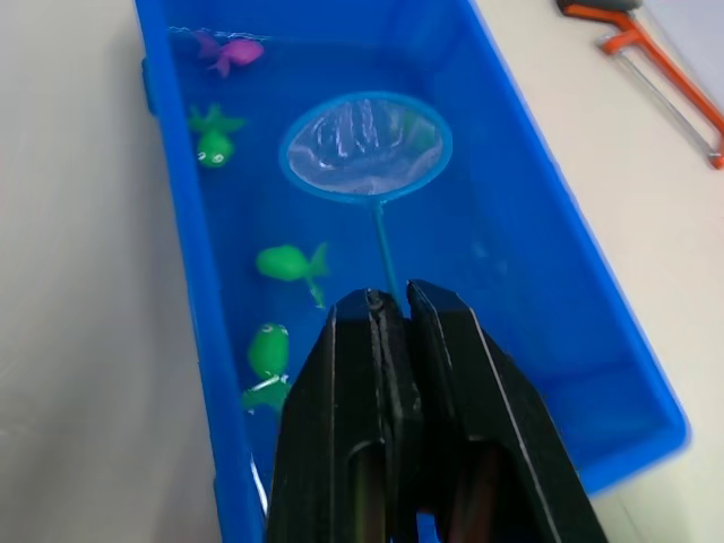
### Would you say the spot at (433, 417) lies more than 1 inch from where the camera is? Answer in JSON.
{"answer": true}

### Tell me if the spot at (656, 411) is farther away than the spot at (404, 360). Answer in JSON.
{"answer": true}

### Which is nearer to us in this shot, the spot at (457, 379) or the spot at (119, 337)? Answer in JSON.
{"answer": "spot at (457, 379)"}

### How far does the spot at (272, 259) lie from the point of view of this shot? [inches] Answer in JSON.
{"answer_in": 8.5}

